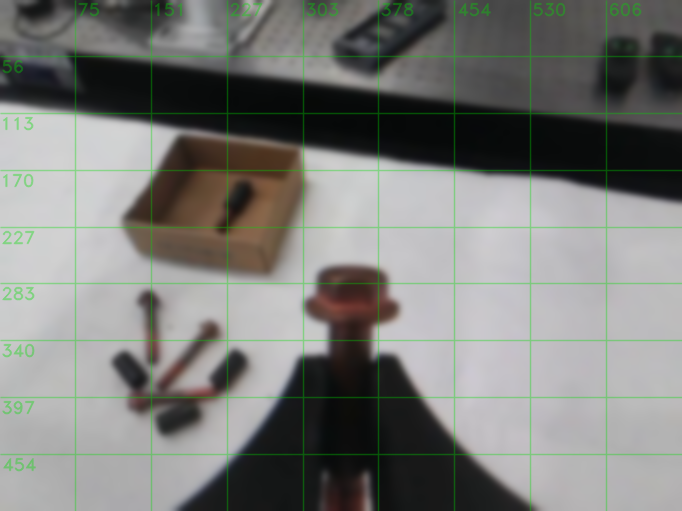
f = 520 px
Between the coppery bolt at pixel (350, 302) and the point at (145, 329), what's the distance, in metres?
0.452 meters.
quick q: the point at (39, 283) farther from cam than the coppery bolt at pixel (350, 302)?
Yes.
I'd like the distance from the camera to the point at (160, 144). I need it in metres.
0.675 meters.
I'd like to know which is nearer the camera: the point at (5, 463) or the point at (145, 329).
The point at (5, 463).
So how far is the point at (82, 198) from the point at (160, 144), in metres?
0.117 meters.
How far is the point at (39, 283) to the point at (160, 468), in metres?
0.246 meters.
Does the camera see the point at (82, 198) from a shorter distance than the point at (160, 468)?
No.
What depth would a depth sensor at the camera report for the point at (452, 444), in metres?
0.077 meters.
